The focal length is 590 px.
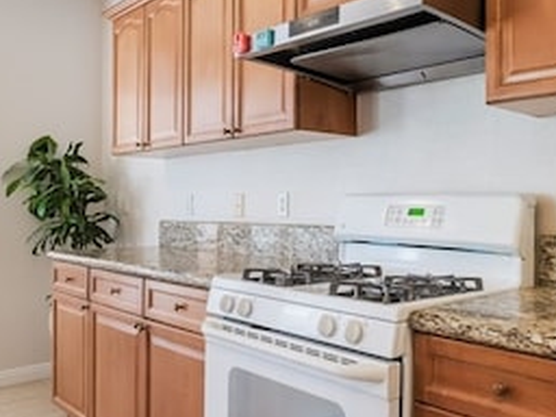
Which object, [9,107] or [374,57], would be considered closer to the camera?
[374,57]

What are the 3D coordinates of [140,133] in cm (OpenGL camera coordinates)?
(-69, 39, -316)

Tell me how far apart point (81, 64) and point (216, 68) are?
208 centimetres

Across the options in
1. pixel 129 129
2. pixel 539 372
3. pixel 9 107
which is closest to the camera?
pixel 539 372

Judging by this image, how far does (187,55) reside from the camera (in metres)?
2.76

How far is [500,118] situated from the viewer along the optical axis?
186cm

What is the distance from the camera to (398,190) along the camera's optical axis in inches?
86.8

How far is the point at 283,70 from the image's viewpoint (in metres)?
2.23

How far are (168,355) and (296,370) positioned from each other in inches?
33.2

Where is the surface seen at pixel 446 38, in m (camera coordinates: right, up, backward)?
(0.51, 0.51, -1.72)

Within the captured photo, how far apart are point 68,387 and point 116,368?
0.64 meters

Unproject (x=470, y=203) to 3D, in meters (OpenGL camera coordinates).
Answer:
(0.62, 0.02, -1.81)

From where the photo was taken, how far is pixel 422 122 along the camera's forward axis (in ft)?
6.95

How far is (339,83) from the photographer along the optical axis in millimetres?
2316

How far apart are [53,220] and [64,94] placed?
2.90ft

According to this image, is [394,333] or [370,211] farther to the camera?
[370,211]

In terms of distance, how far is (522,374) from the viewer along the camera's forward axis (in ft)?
3.73

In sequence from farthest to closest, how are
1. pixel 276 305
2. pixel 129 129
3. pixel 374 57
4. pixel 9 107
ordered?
pixel 9 107
pixel 129 129
pixel 374 57
pixel 276 305

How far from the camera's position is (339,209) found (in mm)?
2297

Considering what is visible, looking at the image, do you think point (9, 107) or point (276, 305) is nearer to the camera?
point (276, 305)

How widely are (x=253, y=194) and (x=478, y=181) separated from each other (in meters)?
1.29

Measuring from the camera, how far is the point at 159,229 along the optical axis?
12.0 ft

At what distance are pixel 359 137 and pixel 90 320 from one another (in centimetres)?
152
